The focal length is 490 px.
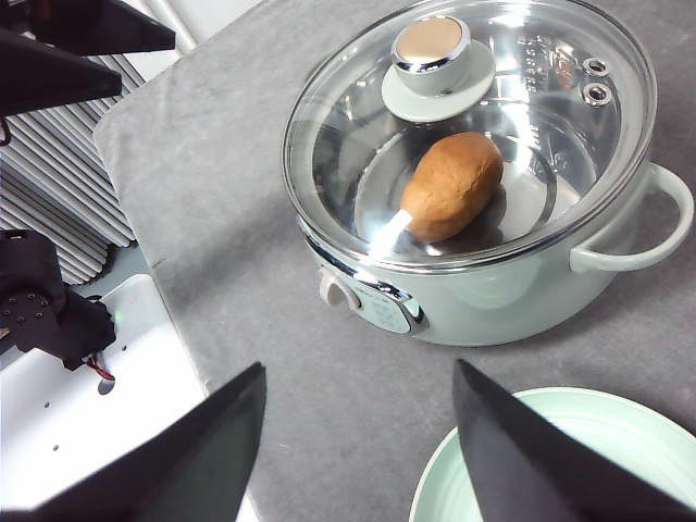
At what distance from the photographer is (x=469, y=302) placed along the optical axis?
298 millimetres

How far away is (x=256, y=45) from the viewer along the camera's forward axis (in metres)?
0.693

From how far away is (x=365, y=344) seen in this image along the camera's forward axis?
1.364 ft

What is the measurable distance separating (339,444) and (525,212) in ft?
0.759

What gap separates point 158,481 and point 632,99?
31.9 cm

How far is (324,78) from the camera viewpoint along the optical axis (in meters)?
0.391

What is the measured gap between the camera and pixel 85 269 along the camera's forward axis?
1.636 m

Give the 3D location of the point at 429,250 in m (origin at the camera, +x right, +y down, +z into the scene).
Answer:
(0.054, -0.007, 0.373)

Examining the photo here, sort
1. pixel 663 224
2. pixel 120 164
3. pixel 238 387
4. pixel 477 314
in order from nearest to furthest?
pixel 238 387 → pixel 477 314 → pixel 663 224 → pixel 120 164

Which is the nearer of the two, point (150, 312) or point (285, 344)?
point (285, 344)

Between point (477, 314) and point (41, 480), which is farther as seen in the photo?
point (41, 480)

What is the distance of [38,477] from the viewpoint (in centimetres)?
45.1

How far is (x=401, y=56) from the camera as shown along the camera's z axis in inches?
11.38

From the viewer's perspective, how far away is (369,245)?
30.7 cm

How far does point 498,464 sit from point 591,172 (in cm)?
30.7

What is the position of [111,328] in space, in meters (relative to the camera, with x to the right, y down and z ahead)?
(-0.252, 0.071, 0.508)

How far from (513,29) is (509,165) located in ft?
0.343

